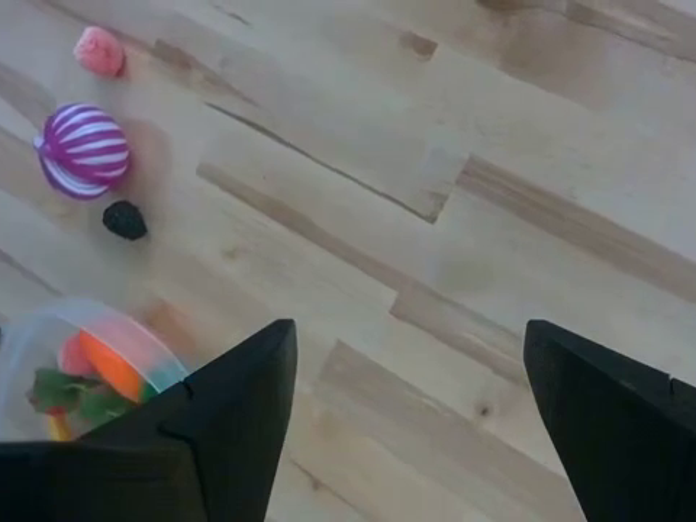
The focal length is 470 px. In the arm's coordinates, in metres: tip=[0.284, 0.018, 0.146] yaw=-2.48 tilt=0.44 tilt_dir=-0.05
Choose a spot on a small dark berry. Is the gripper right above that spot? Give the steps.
Small dark berry: at (122, 219)
Going straight down, the gripper lands at: (498, 272)
Gap right in the picture: about -0.235 m
Gap up in the picture: about 0.028 m
Picture right, in the arm's axes = (cos(yaw), sin(yaw)) = (cos(-2.48), sin(-2.48)) = (-0.789, -0.614)
Picture up, in the arm's axes = (-sin(yaw), cos(yaw)) = (0.614, -0.789)
Move = gap right * picture right + gap up * picture up = -0.235 * (-0.789, -0.614) + 0.028 * (0.614, -0.789) = (0.203, 0.122) m
Goal = tip + move = (0.284, 0.018) + (0.203, 0.122) = (0.487, 0.140) m
Distance to move = sqrt(0.203^2 + 0.122^2) = 0.237 m
Lined up (within 0.02 m)? 0.237 >= 0.02, so no
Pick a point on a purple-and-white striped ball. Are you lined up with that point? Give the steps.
Purple-and-white striped ball: at (83, 147)
Going straight down, the gripper lands at: (498, 272)
Gap right in the picture: about -0.236 m
Gap up in the picture: about 0.072 m
Picture right, in the arm's axes = (cos(yaw), sin(yaw)) = (cos(-2.48), sin(-2.48)) = (-0.789, -0.614)
Picture up, in the arm's axes = (-sin(yaw), cos(yaw)) = (0.614, -0.789)
Move = gap right * picture right + gap up * picture up = -0.236 * (-0.789, -0.614) + 0.072 * (0.614, -0.789) = (0.230, 0.088) m
Goal = tip + move = (0.284, 0.018) + (0.230, 0.088) = (0.514, 0.106) m
Distance to move = sqrt(0.230^2 + 0.088^2) = 0.246 m
Lined up (within 0.02 m)? 0.246 >= 0.02, so no
